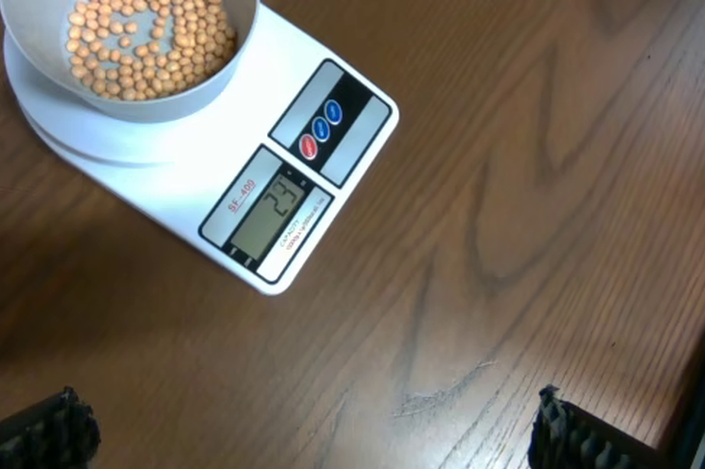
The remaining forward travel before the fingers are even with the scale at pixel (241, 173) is 20.1 cm.
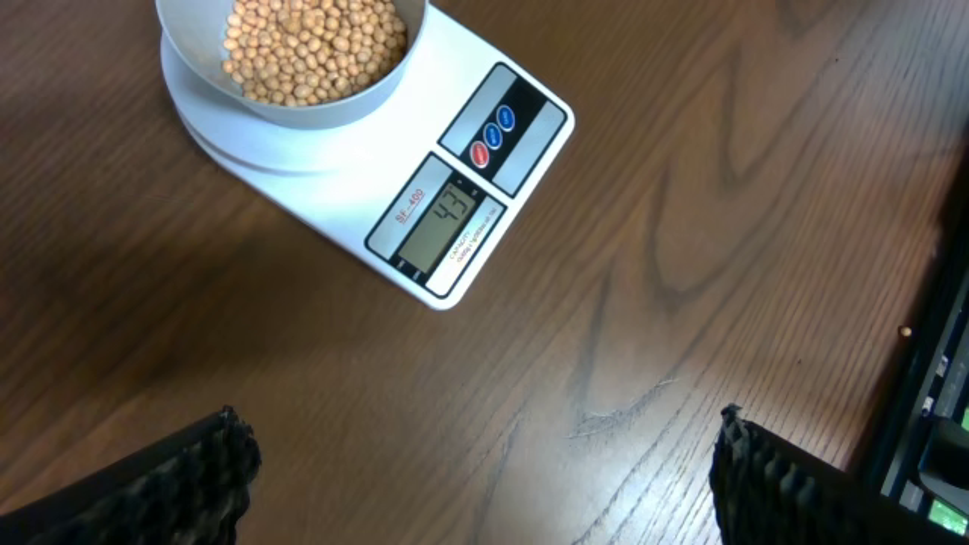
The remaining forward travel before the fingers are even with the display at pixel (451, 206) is 20.0 cm.
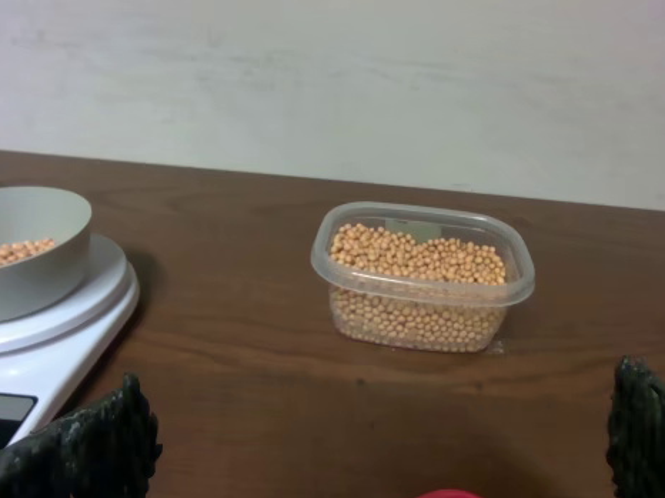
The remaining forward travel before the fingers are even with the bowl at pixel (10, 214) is 24.9 cm.
